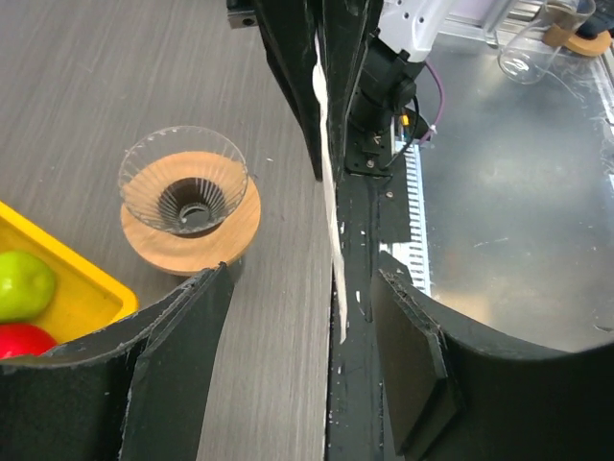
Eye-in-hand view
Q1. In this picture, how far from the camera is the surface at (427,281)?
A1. The surface at (427,281) appears at a camera distance of 493mm.

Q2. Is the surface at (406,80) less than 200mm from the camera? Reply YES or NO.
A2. NO

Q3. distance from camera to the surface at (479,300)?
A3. The camera sees the surface at (479,300) at a depth of 493mm.

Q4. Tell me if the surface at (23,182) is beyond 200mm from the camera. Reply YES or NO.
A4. YES

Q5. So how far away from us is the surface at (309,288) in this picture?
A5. The surface at (309,288) appears at a camera distance of 466mm.

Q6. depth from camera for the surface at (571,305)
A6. The surface at (571,305) has a depth from the camera of 510mm.

